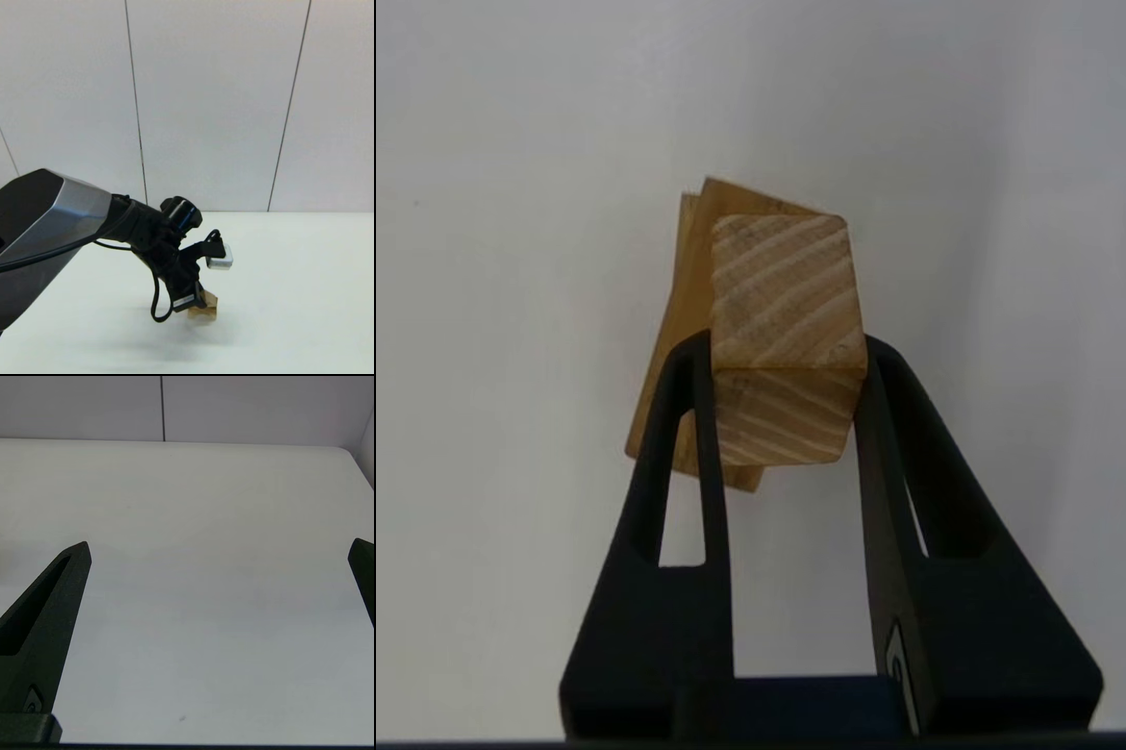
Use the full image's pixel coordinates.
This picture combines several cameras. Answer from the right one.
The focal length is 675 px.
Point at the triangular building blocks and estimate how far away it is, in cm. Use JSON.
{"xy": [785, 340], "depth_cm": 11.0}
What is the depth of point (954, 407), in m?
0.176
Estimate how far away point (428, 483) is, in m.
0.183
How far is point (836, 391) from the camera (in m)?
0.113
